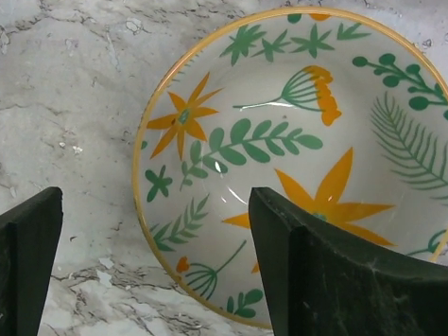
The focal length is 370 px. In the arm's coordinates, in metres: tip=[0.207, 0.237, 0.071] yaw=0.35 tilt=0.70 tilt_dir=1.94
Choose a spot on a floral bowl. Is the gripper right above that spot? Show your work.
Floral bowl: pixel (303, 166)
Going straight down, the gripper lands at: (160, 163)
Gap right in the image ~ 0.072 m
Gap up in the image ~ 0.002 m
Image right, in the arm's axes = (cos(yaw), sin(yaw)) = (cos(0.35), sin(0.35)) = (0.939, 0.343)
Image up, in the arm's axes = (-sin(yaw), cos(yaw)) = (-0.343, 0.939)
Move = gap right * image right + gap up * image up = 0.072 * (0.939, 0.343) + 0.002 * (-0.343, 0.939) = (0.067, 0.027) m
Goal = tip + move = (0.207, 0.237) + (0.067, 0.027) = (0.274, 0.264) m
Distance to move = sqrt(0.067**2 + 0.027**2) = 0.072 m
Lined up (within 0.02 m)? 0.072 >= 0.02, so no
